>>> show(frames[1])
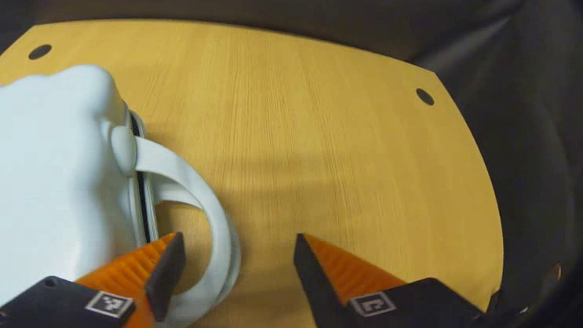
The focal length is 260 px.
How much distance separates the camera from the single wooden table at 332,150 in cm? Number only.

35.2

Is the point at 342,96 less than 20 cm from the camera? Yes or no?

No.

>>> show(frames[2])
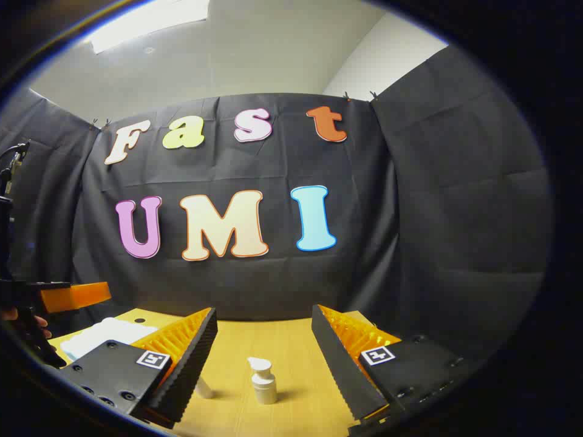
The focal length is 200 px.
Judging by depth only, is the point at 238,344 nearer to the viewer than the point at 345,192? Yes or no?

Yes.

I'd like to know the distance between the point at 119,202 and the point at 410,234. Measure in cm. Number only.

144.9

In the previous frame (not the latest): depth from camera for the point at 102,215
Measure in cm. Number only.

11.9

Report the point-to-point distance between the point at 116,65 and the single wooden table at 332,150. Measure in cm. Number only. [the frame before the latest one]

38.0

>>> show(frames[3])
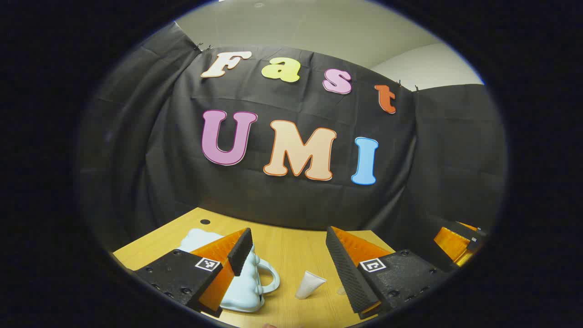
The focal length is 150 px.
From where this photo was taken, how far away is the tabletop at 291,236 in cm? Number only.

73.0

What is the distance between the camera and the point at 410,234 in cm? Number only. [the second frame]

81.5

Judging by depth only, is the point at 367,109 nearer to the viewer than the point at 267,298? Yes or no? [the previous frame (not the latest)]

No.

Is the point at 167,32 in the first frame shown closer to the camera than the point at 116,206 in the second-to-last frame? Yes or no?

Yes.

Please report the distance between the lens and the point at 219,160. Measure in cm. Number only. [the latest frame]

71.5

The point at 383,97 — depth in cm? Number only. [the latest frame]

77.6

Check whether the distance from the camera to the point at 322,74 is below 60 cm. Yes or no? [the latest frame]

No.

